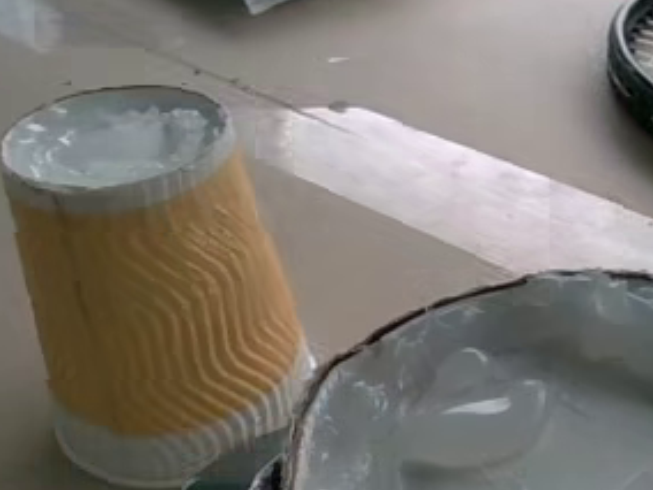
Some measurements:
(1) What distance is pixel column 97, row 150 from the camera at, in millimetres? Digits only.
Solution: 222
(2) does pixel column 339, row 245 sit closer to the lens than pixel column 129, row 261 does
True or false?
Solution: false
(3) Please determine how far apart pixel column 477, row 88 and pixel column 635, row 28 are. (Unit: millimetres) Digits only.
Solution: 83
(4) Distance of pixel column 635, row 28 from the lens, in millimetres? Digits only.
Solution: 419
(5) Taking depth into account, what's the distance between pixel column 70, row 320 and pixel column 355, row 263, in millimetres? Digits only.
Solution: 114
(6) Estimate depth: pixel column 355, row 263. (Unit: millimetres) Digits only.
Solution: 311
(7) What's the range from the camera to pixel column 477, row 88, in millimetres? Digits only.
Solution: 409
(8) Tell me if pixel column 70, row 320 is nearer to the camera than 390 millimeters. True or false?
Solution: true
